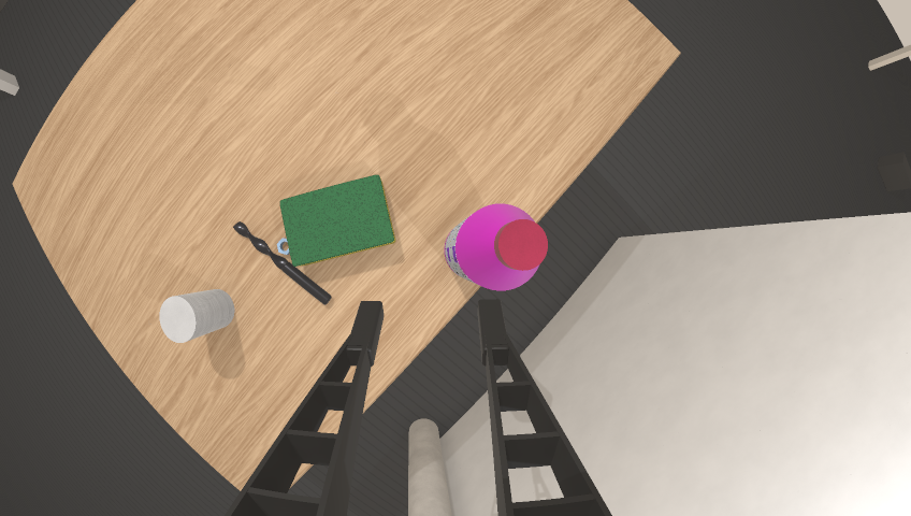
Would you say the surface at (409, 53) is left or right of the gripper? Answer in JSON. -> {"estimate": "left"}
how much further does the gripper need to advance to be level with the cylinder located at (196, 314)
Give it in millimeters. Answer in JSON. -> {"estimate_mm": 117}
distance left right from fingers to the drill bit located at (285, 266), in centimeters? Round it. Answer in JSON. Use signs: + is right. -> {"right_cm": -17}
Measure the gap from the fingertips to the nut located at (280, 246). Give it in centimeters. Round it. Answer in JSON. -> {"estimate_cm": 29}
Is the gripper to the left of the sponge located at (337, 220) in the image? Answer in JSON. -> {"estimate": false}
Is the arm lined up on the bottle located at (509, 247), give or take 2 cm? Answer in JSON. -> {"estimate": false}
